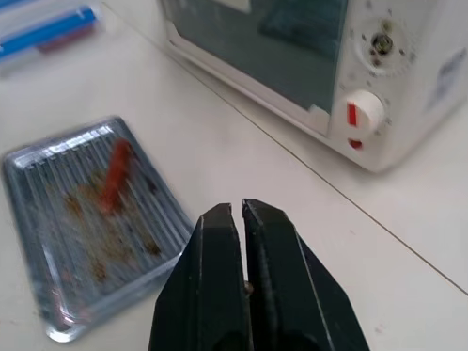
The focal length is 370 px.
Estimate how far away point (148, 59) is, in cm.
53.5
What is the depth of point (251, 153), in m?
0.40
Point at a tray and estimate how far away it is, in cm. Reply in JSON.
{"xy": [93, 263], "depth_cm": 32.8}
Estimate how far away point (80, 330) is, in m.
0.29
